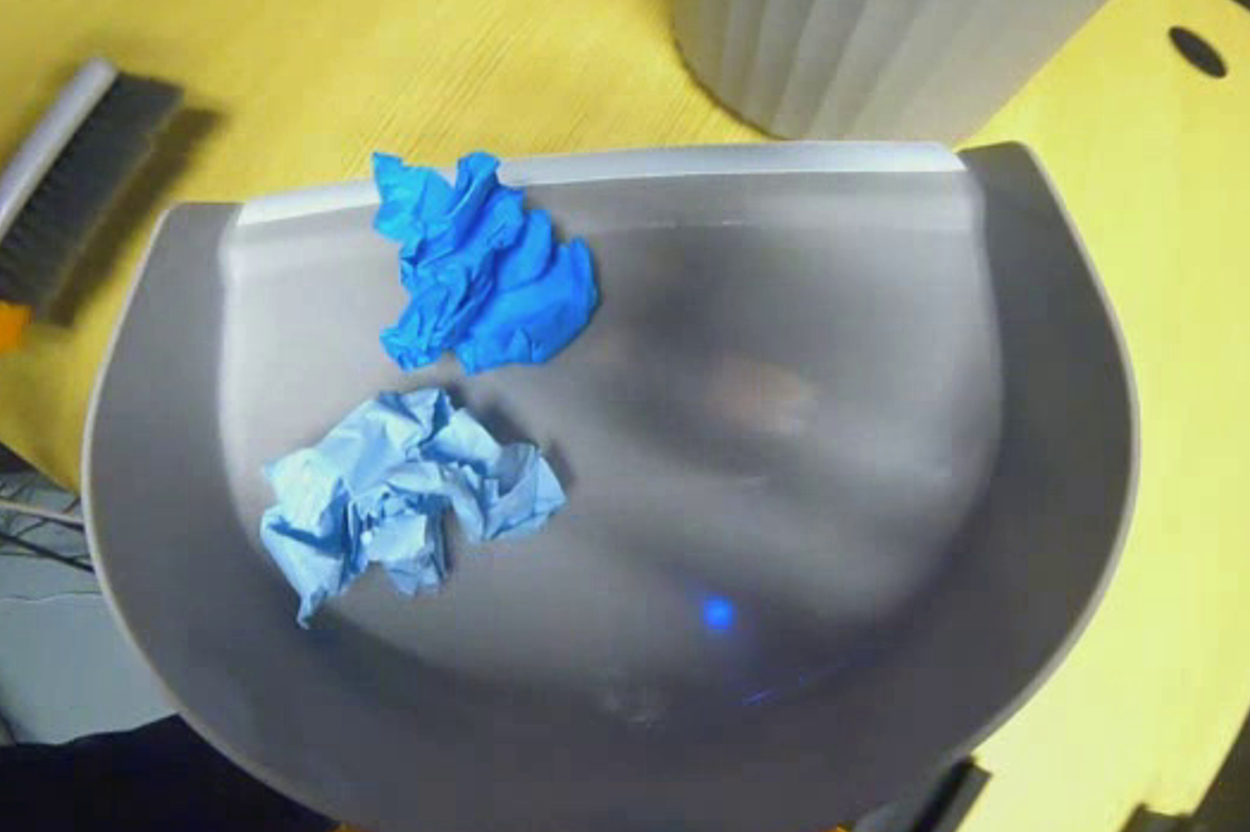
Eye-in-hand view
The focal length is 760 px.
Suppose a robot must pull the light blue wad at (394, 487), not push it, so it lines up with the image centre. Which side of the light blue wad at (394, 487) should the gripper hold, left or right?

right

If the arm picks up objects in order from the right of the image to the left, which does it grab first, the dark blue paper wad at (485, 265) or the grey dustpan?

the grey dustpan

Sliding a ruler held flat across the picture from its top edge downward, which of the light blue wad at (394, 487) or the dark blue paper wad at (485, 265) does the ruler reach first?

the dark blue paper wad

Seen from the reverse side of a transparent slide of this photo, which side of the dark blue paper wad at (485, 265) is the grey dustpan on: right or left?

left

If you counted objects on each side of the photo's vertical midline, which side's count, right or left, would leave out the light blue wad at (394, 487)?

right

